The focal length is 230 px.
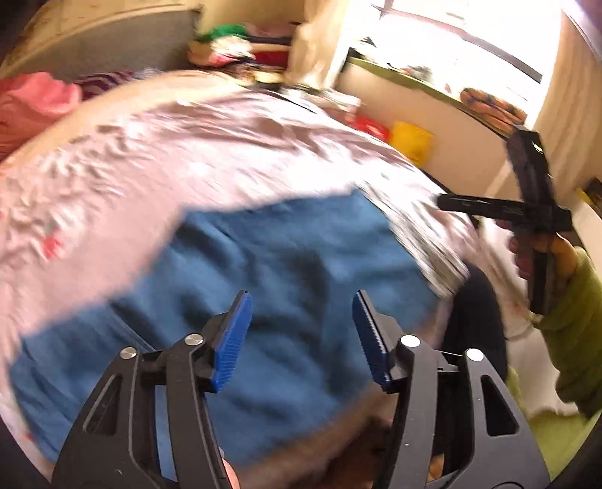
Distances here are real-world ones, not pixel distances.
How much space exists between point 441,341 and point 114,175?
0.502 metres

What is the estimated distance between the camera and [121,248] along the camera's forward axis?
0.640 feet

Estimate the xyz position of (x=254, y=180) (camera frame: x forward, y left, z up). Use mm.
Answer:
(309, 63, 82)

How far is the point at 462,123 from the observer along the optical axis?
1.079 m

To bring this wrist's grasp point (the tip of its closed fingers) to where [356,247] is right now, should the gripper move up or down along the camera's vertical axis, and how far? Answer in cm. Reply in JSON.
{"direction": "up", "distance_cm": 2.6}

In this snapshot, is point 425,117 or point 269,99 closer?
point 269,99

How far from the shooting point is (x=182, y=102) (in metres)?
0.512

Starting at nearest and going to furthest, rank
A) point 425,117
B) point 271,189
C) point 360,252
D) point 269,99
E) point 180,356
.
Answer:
point 180,356, point 360,252, point 271,189, point 269,99, point 425,117

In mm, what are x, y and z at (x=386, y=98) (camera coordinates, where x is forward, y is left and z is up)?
(1409, -646, 1052)

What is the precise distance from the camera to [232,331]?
0.268 feet

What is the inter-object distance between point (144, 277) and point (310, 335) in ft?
0.480

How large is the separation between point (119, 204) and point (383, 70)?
1.861m

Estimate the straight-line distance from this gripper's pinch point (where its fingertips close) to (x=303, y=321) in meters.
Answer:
0.059

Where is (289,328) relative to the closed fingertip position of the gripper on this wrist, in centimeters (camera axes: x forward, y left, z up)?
(4.3, 0.9, -3.5)

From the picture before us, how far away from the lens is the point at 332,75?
4.735 feet

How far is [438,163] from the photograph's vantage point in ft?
4.329

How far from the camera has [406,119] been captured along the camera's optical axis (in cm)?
136.8

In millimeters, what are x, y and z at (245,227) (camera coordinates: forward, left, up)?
(218, 53, 12)

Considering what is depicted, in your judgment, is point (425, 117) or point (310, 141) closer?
point (310, 141)

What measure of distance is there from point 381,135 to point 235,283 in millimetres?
1633

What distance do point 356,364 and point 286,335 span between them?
64 millimetres

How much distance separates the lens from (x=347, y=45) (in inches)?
51.78

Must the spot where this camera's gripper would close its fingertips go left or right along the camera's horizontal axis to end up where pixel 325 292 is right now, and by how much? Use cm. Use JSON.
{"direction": "right", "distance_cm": 2.3}

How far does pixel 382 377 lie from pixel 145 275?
185 millimetres

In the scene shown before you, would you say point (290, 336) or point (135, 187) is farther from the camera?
point (135, 187)

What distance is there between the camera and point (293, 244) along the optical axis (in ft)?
0.743

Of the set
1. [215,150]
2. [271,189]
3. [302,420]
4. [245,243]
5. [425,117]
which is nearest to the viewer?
[302,420]
